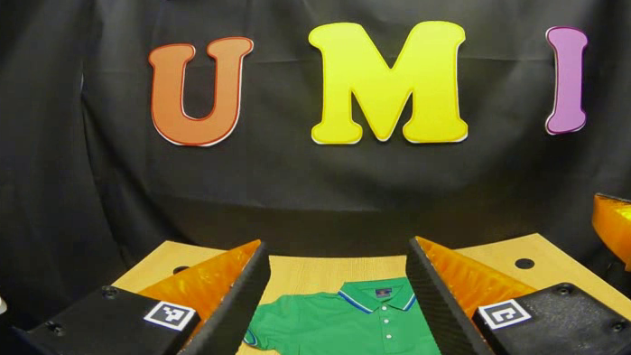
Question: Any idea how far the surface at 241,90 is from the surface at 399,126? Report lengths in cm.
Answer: In the real scene, the surface at 241,90 and the surface at 399,126 are separated by 36.8 centimeters, point to point.

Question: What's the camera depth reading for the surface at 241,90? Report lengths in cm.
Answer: The surface at 241,90 appears at a camera distance of 62.1 centimeters.

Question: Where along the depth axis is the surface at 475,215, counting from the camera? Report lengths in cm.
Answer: From where the picture was taken, the surface at 475,215 is about 63.4 centimeters away.

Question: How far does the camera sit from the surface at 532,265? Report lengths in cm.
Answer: The surface at 532,265 lies at roughly 53.2 centimeters from the camera.

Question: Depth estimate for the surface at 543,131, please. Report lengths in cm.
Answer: Along the camera's viewing axis, the surface at 543,131 is 52.1 centimeters out.

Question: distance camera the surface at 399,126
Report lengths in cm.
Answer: In this image, the depth of the surface at 399,126 is roughly 58.3 centimeters.

